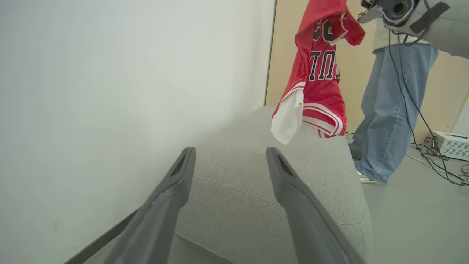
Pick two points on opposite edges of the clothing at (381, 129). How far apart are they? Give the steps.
Real span ~ 67.5 cm
Edge pixels: (367, 176), (408, 47)
Span in pixels = sqrt((408 - 367)**2 + (176 - 47)**2) = 135 px
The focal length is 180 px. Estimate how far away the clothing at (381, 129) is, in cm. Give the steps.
Depth = focal length * real span / span in pixels = 180 * 67.5 / 135 = 90.0 cm
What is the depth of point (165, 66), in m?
0.739
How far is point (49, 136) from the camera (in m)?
0.452
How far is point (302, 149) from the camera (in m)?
0.611
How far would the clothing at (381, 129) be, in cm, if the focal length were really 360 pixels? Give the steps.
Depth = focal length * real span / span in pixels = 360 * 67.5 / 135 = 180.0 cm
